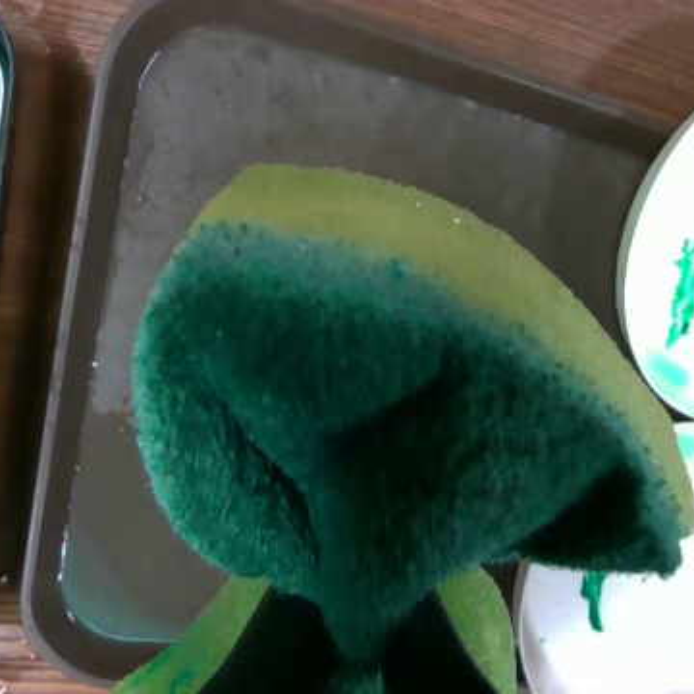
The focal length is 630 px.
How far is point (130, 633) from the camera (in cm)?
29.0
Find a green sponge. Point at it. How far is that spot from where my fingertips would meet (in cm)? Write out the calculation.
Where the fingertips would meet: at (350, 570), depth: about 9.5 cm
Green sponge: at (403, 427), depth: about 7.1 cm
Ahead = object depth - fingertip depth = 7.1 - 9.5 = -2.4 cm
Right of the fingertips: about 0.6 cm
Down from the fingertips: about -2.5 cm
Distance = sqrt(ahead^2 + right^2 + down^2) = sqrt((-2.4)^2 + 0.6^2 + (-2.5)^2) = 3.5 cm
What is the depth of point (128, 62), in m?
0.231
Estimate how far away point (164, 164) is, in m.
0.247
